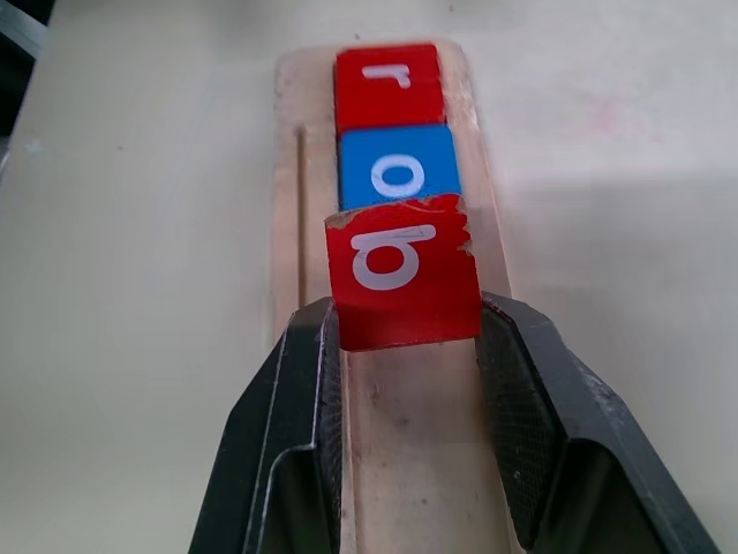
### Compute the depth of the spot at (x=662, y=114) in camera coordinates. (Unit: m) Just the number.
0.135

### quick check: the spot at (x=426, y=117) or the spot at (x=593, y=414) closer to cam?
spot at (x=593, y=414)

### depth from camera for the spot at (x=482, y=210)
(Unit: m) Just the number.
0.119

### What's the spatial distance between the spot at (x=482, y=210) and the spot at (x=697, y=91) (m)? Just the number.
0.083

### how far away is the spot at (x=697, y=91) from the camera in this shot
(Unit: m) Just the number.
0.137

